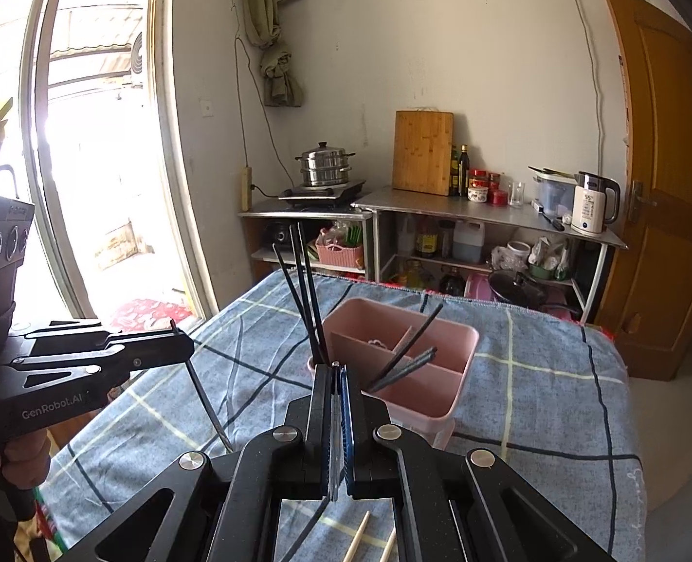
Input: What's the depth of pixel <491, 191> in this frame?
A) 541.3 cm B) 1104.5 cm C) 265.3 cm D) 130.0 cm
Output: D) 130.0 cm
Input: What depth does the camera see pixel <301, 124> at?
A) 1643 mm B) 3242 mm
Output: A) 1643 mm
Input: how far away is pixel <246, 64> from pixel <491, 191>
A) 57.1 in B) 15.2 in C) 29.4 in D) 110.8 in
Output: A) 57.1 in
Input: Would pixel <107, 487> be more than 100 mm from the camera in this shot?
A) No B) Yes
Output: B) Yes
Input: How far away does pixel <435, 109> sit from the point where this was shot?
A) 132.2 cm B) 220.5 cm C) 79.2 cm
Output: A) 132.2 cm
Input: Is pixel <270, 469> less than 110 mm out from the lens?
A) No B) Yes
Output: B) Yes
